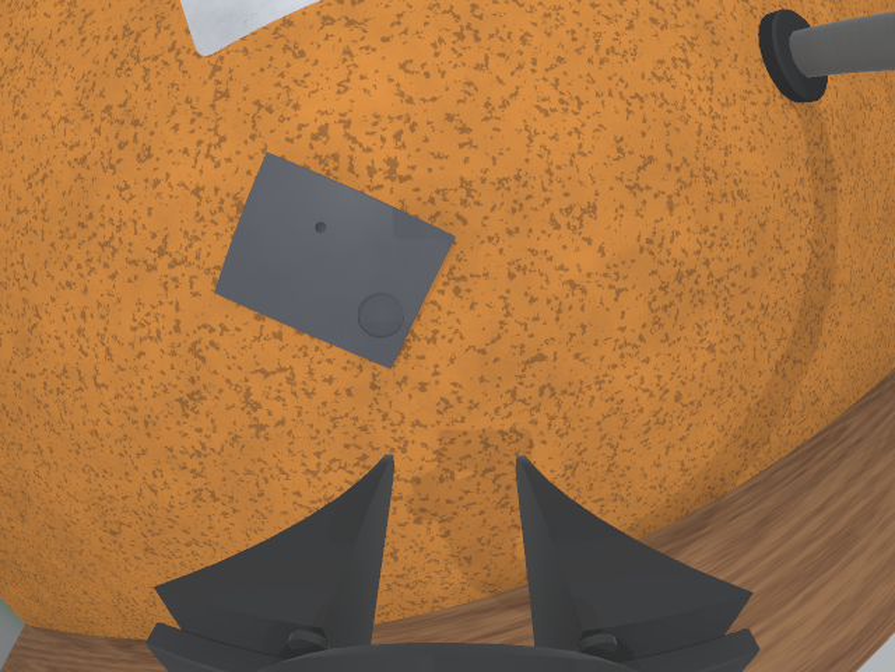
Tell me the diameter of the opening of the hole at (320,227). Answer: Around 0.007 m.
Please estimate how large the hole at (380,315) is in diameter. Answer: Around 0.030 m.
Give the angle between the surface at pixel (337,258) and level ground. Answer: Around 0 degrees.
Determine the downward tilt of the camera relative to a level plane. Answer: Around 70 degrees.
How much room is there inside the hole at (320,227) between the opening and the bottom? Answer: Around 0.006 m.
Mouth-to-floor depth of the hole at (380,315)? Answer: Around 0.005 m.
